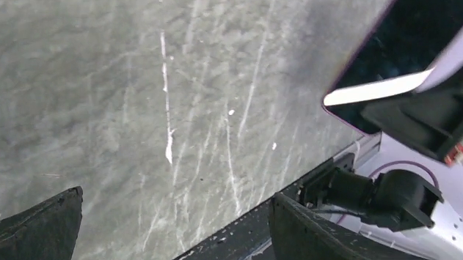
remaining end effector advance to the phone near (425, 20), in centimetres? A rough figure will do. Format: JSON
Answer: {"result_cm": 20}
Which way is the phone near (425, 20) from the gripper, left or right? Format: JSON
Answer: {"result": "right"}
